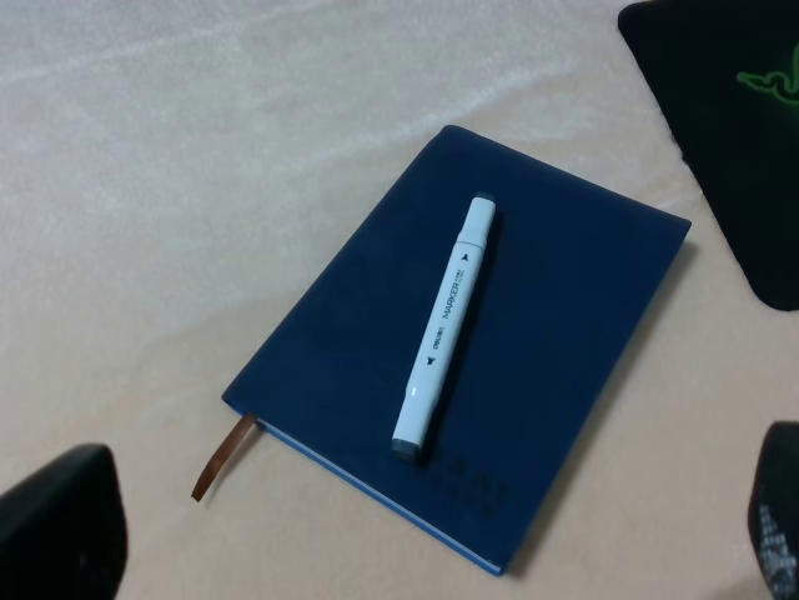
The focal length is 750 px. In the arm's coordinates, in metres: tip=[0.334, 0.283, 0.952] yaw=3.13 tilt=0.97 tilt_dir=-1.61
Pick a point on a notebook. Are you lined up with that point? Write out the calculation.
Notebook: at (562, 325)
Spot straight below the gripper: below the picture
Error right in the picture: about 0.082 m
Error up in the picture: about 0.150 m
Picture right, in the arm's axes = (cos(yaw), sin(yaw)) = (cos(3.13), sin(3.13)) = (-1.000, 0.012)
Picture up, in the arm's axes = (-sin(yaw), cos(yaw)) = (-0.012, -1.000)
Move = error right * picture right + error up * picture up = 0.082 * (-1.000, 0.012) + 0.150 * (-0.012, -1.000) = (-0.084, -0.149) m
New position = tip + move = (0.334, 0.283) + (-0.084, -0.149) = (0.250, 0.134) m
Length of the move = sqrt((-0.084)^2 + (-0.149)^2) = 0.171 m
Lined up (within 0.02 m)? 0.171 >= 0.02, so no
